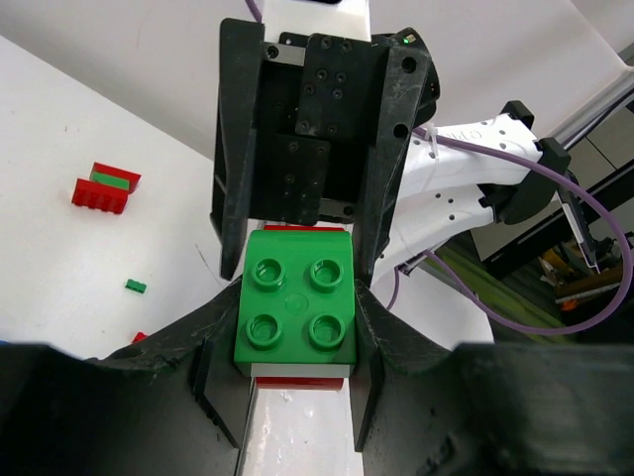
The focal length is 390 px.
- Determine whether pixel <540, 90> is positioned at a distance of less than 40 cm from the camera. Return a boolean.
= false
- Determine whether pixel <131, 274> is positioned at a distance of less than 20 cm from the camera. Return a boolean.
= false
- Determine whether pixel <67, 264> is positioned at a distance of less than 20 cm from the camera. Return a boolean.
= false
- Determine whether pixel <355, 392> is positioned at a distance of less than 4.8 cm from the camera. Return a boolean.
= false
